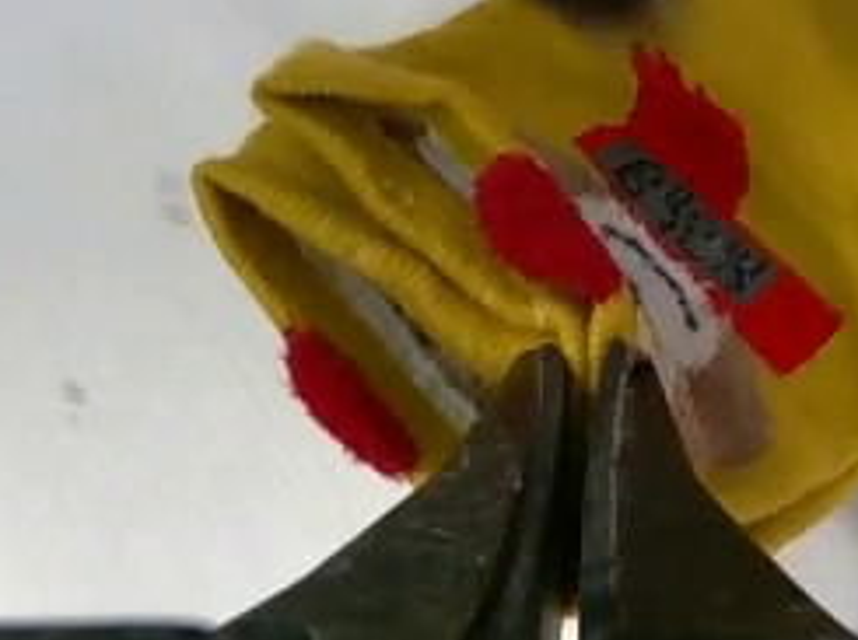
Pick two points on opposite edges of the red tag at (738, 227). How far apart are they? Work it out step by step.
True span ≈ 3.9 cm
Opposite edges: (634, 110), (834, 335)
Apparent span = √((834 − 634)² + (335 − 110)²) = 301 px
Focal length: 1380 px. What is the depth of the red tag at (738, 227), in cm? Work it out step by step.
Depth = focal length × true span / apparent span = 1380 × 3.9 / 301 = 17.9 cm
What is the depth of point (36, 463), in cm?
24.6
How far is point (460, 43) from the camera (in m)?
0.183
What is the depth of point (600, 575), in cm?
8.6
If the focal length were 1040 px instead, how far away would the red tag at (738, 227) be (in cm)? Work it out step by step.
Depth = focal length × true span / apparent span = 1040 × 3.9 / 301 = 13.5 cm
